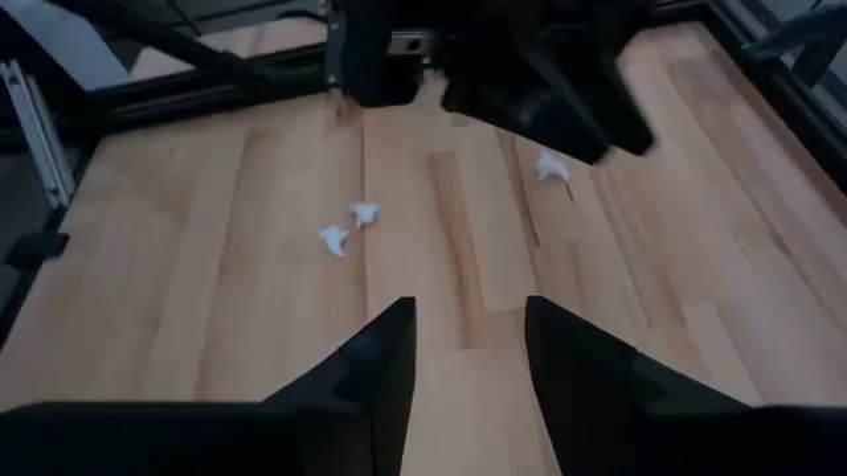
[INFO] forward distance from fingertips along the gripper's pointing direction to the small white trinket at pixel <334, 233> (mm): 271
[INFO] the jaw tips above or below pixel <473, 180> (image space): below
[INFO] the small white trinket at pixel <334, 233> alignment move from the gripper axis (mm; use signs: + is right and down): [-95, 76]
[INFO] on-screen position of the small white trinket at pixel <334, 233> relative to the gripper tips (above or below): above
